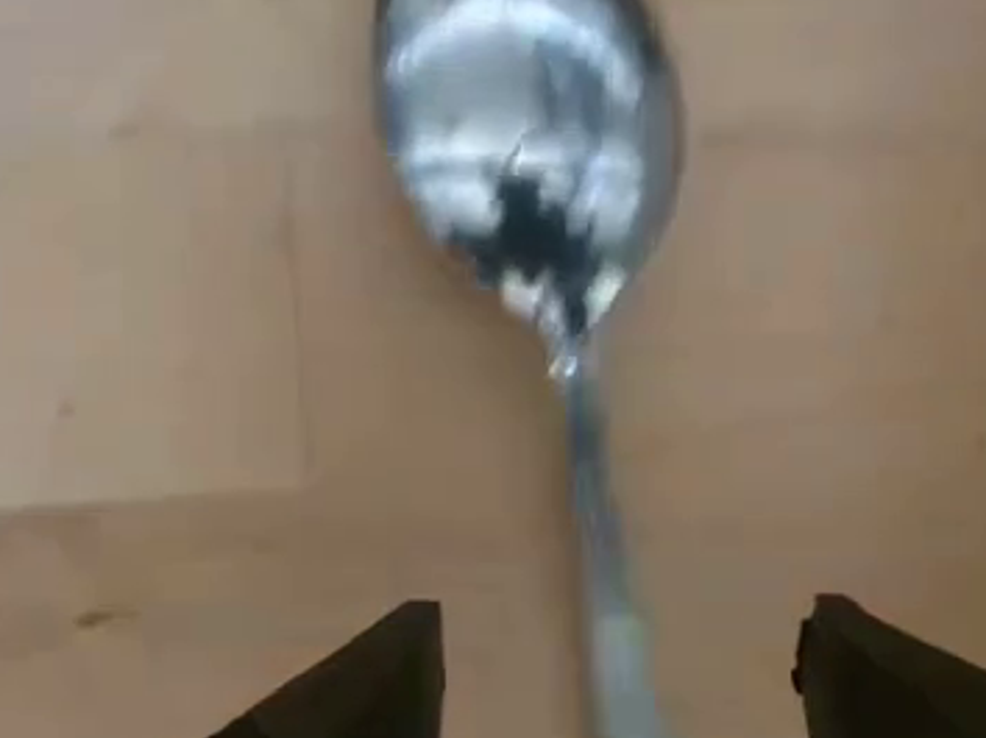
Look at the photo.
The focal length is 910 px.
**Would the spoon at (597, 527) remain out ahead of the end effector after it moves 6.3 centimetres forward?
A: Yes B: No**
B

